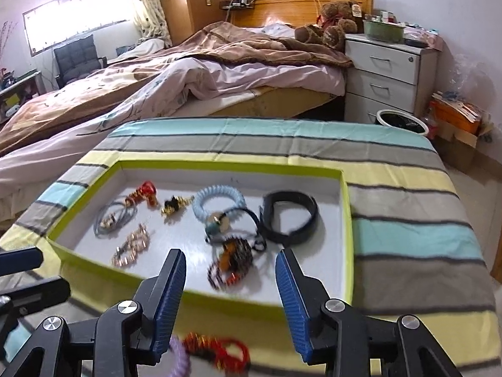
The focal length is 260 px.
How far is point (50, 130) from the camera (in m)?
0.713
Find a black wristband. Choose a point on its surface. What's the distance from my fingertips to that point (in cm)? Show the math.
Where the fingertips would meet: at (230, 263), depth ~ 12.9 cm
Black wristband: at (297, 236), depth ~ 20.9 cm
Forward = object depth - fingertip depth = 20.9 - 12.9 = 8.0 cm
Right of the fingertips ~ 5.6 cm
Down from the fingertips ~ 0.1 cm
Distance = sqrt(forward**2 + right**2 + down**2) = sqrt(8.0**2 + 5.6**2 + 0.1**2) = 9.8 cm
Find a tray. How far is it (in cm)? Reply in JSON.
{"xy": [326, 257], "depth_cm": 20.3}
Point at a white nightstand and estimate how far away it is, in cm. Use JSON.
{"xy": [389, 75], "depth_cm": 92.3}
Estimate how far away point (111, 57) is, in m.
2.392
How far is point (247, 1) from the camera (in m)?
1.845
